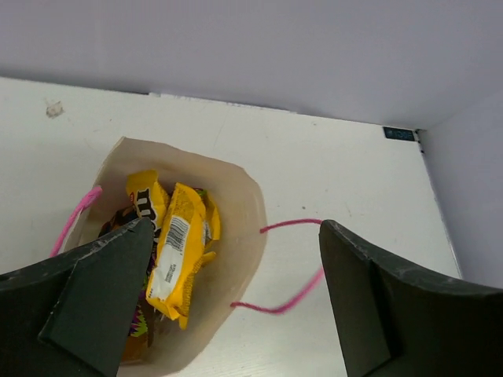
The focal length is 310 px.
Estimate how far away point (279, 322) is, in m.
0.519
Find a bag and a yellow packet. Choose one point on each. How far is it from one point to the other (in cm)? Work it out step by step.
Bag: at (221, 283), depth ~ 30.3 cm
Yellow packet: at (149, 198), depth ~ 29.0 cm
Difference across the image ~ 10.7 cm
Depth difference = 30.3 - 29.0 = 1.3 cm
Total distance = sqrt(difference across the image**2 + depth difference**2) = sqrt(10.7**2 + 1.3**2) = 10.8 cm
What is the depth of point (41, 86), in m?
0.505
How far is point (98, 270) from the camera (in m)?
0.097
